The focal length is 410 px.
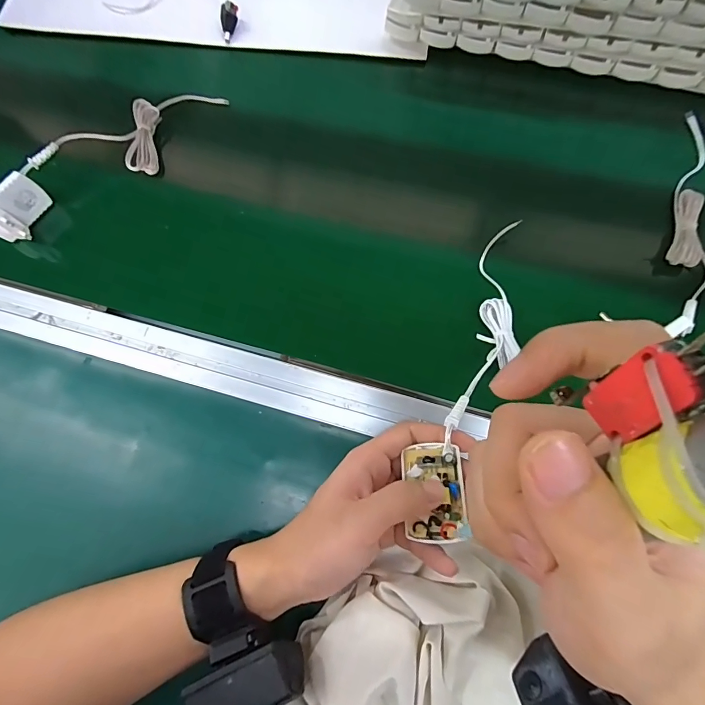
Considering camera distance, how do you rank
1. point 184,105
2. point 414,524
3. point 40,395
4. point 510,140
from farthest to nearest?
point 510,140 → point 184,105 → point 40,395 → point 414,524

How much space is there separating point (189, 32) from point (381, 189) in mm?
285

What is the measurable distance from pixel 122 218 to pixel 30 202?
0.080 meters

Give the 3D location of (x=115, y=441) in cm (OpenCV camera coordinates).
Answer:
(-20.0, 7.5, 33.7)

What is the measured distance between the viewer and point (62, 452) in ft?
1.135

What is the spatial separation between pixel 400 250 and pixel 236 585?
16.05 inches

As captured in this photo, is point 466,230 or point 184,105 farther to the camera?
point 466,230

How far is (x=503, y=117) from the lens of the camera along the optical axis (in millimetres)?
478

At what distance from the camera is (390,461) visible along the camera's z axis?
279mm

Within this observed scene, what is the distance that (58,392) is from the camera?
0.350m

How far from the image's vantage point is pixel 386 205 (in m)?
0.504

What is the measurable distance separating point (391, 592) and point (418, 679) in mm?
48

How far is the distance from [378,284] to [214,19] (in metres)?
0.361

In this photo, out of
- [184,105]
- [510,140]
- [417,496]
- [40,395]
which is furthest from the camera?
[510,140]

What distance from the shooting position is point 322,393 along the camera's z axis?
349mm

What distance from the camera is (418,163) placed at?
49.7cm

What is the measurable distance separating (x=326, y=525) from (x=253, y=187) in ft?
1.236

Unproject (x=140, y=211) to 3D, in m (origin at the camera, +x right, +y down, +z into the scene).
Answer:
(-0.227, -0.150, 0.429)

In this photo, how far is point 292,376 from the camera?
348 mm

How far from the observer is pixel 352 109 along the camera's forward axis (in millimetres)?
465

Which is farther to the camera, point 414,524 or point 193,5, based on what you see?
point 193,5

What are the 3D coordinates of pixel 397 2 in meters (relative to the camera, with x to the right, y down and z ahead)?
(0.045, -0.358, 0.419)

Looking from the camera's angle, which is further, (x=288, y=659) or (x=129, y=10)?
(x=129, y=10)
